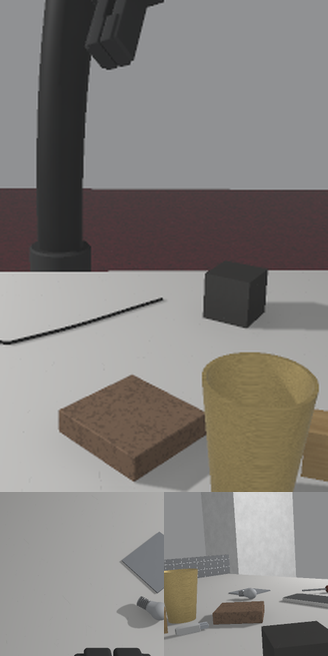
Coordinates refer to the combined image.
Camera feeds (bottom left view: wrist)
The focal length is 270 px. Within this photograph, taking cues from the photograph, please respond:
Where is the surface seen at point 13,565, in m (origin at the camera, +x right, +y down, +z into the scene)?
(-0.136, -0.016, 0.531)

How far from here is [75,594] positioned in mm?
462

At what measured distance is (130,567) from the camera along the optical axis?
1.514ft

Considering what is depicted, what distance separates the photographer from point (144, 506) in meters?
0.531

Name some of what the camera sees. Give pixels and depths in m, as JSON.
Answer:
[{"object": "bulb", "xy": [154, 608], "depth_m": 0.389}, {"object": "tile", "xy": [159, 561], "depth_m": 0.454}]

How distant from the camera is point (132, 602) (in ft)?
1.409

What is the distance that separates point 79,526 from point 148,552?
6.09 inches

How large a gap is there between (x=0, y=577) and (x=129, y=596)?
25.4cm

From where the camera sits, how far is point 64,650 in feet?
1.356

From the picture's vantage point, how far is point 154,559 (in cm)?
45.8

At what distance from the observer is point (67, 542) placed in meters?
0.530

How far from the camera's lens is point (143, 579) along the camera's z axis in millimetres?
443

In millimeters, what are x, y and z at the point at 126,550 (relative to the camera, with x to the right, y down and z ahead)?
(81, -42, 486)
